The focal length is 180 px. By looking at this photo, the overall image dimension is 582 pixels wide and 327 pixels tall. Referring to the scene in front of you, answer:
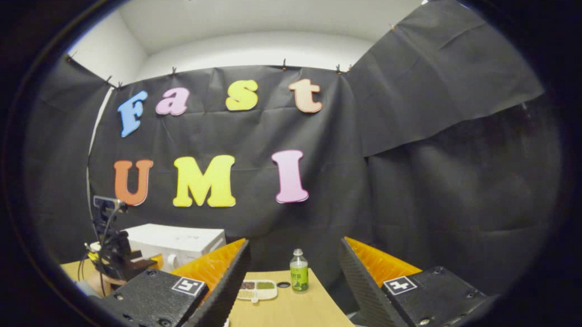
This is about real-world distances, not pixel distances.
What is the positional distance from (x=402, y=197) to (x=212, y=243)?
2.682 feet

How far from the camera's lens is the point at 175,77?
0.933 metres

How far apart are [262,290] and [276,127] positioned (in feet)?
2.944

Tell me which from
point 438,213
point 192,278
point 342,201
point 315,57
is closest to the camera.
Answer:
point 192,278

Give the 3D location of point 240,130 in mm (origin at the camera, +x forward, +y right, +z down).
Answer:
(956, -279, -210)

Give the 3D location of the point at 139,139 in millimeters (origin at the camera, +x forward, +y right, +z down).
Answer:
(802, -932, -182)

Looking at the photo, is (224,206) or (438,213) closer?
(438,213)

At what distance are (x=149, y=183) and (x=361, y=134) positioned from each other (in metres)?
1.277

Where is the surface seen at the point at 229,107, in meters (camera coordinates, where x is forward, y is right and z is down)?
(0.966, -0.363, -0.381)

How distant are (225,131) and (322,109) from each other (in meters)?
0.594

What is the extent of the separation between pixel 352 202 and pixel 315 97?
29.83 inches

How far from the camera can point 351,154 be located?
3.234ft

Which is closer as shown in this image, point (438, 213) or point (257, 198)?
point (438, 213)

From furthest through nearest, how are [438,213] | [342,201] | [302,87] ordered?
[302,87]
[342,201]
[438,213]

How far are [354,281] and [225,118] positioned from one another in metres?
1.032

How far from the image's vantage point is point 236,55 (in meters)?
1.079

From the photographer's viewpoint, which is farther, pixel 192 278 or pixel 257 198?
pixel 257 198

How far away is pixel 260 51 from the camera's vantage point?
3.703 feet

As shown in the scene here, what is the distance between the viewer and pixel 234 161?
0.909m

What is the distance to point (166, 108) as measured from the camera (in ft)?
2.899

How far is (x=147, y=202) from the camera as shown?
2.419 ft

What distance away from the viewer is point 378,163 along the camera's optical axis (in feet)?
2.865

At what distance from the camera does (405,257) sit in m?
0.601
